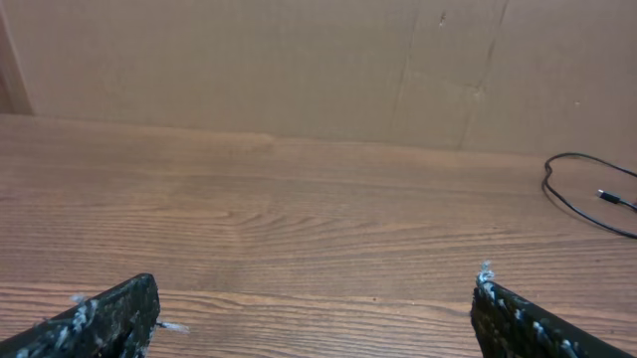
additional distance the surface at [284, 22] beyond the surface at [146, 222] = 16.2 cm
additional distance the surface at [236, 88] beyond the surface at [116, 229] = 22.6 cm
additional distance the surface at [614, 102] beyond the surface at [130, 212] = 22.2 cm
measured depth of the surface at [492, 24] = 53.7 cm
